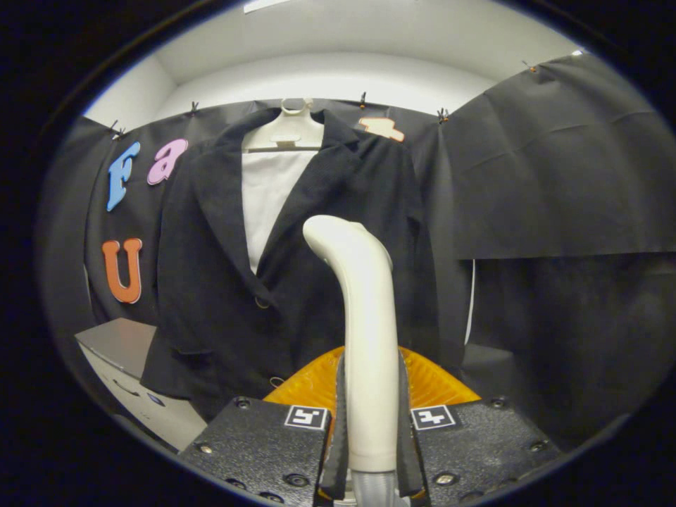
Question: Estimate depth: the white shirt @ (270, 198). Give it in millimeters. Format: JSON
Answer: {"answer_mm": 276}

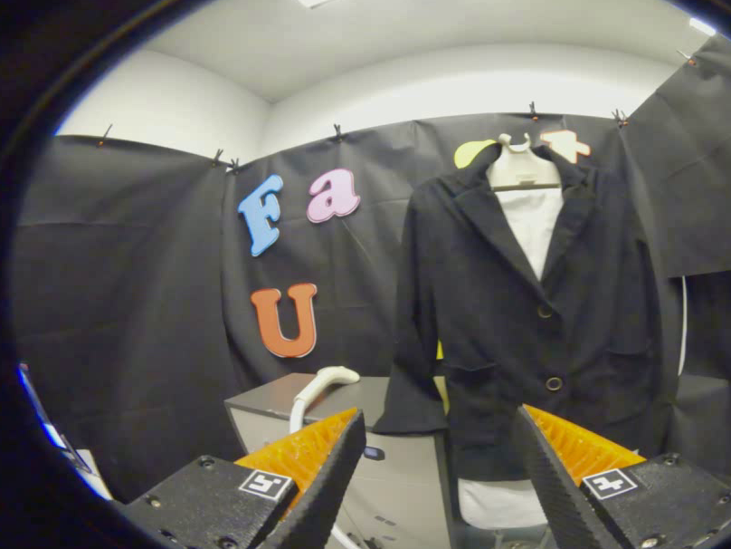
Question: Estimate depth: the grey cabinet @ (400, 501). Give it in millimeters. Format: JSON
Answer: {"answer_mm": 403}

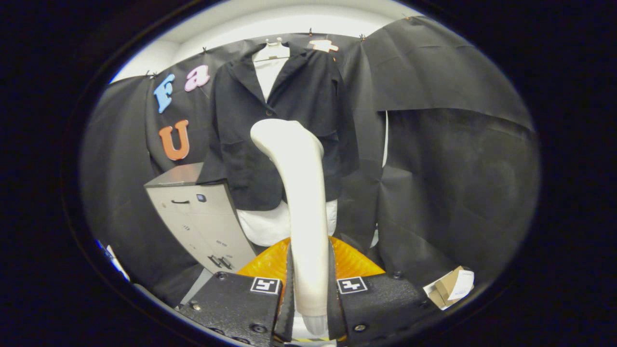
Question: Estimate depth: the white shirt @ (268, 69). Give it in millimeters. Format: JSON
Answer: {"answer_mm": 354}

